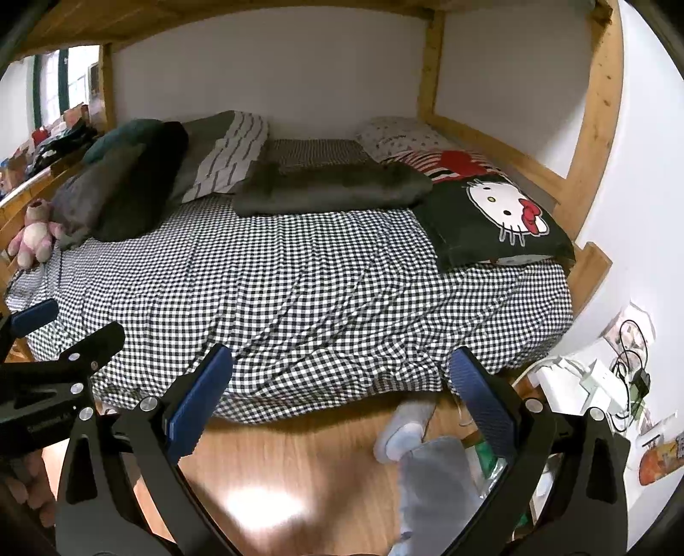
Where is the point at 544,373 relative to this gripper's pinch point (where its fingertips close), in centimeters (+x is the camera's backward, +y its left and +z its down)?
(-26.2, -39.5, 14.6)

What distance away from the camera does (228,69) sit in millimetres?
994

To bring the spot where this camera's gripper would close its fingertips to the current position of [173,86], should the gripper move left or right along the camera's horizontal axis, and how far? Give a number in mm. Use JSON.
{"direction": "left", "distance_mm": 995}

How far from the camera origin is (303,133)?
1.347 m

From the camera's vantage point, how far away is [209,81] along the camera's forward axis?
101.5cm

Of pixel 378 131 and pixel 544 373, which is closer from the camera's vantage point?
pixel 544 373

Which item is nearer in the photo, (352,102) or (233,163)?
(233,163)

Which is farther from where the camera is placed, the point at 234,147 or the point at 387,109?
the point at 387,109

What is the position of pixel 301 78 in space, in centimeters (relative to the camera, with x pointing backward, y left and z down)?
(-112.1, 23.8, -110.2)

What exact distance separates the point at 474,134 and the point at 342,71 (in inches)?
31.01

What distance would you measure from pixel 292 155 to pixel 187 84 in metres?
0.850

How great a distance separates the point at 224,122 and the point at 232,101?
195 millimetres

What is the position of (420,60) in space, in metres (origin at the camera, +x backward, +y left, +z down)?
(-1.089, -0.433, -1.272)

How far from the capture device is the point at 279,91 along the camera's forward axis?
1151mm

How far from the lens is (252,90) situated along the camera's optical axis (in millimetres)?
1114

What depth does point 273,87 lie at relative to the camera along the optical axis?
1129mm

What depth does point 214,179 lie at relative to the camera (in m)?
0.758

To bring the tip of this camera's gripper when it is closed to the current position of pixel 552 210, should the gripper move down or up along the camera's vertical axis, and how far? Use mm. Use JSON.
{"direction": "up", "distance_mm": 261}

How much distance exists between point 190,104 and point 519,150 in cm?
165.8

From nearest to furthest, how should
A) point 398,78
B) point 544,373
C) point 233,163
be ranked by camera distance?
point 544,373 < point 233,163 < point 398,78

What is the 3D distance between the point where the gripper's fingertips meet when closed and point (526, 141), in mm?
1005

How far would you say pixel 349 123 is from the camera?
4.413ft

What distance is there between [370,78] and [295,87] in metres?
0.423

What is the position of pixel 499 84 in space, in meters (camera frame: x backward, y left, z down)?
(-0.716, -0.630, -0.801)

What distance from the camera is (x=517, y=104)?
664 millimetres

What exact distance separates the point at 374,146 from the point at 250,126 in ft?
2.120

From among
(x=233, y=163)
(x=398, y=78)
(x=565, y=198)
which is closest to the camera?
(x=565, y=198)
